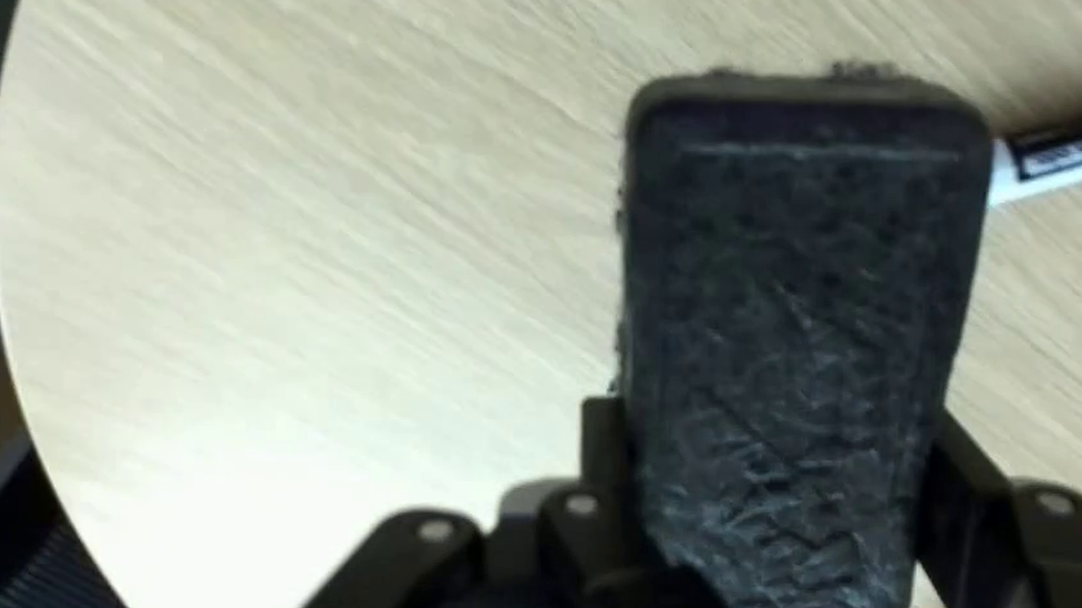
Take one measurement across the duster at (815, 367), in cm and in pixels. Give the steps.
Real size ≈ 4.9 cm
Edge pixels: (617, 351), (948, 378)
Size in pixels = sqrt((948 - 617)^2 + (378 - 351)^2) = 332 px
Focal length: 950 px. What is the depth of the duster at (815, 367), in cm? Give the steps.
Depth = focal length * real size / size in pixels = 950 * 4.9 / 332 = 14.0 cm
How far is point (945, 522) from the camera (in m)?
0.142
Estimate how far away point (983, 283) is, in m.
0.297
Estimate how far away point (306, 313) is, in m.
0.321
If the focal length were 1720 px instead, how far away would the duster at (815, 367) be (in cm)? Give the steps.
Depth = focal length * real size / size in pixels = 1720 * 4.9 / 332 = 25.4 cm
